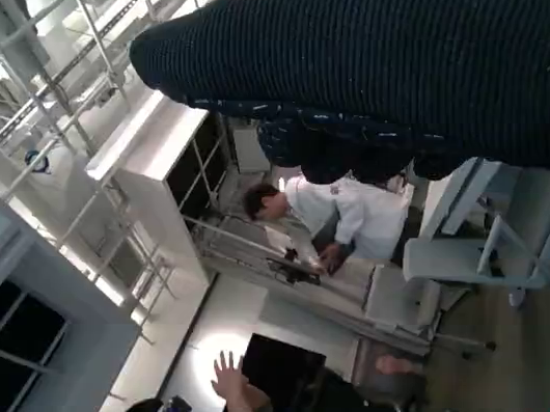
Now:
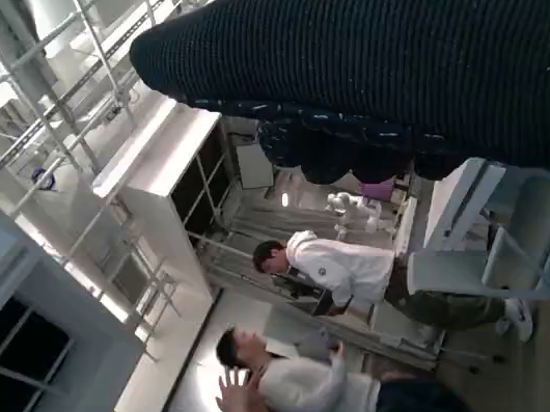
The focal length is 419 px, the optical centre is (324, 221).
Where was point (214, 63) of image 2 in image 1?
on the gripper
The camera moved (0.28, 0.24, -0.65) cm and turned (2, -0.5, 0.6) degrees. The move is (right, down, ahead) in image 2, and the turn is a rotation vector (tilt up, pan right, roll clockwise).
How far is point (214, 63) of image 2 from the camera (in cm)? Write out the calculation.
Match in image 1: it moves with the camera, so can't triangulate
Depth ~ 8.2 cm
